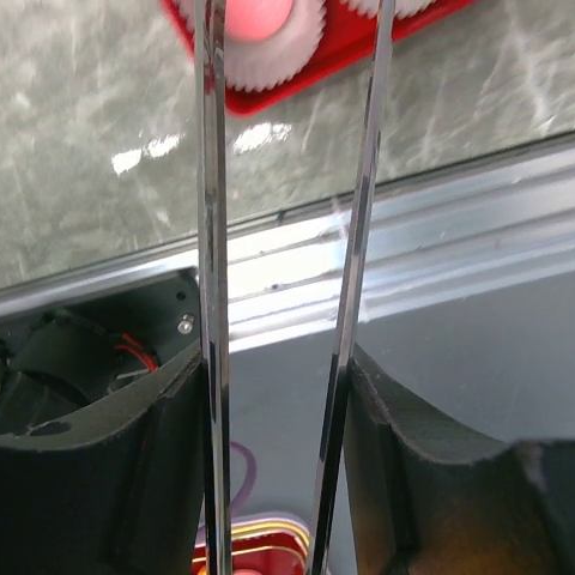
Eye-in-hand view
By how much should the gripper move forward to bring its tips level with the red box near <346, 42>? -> 0.170 m.
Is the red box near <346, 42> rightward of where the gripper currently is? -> Yes.
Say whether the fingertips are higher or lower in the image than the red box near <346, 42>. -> Lower.
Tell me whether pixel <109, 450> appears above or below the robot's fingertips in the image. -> Below.
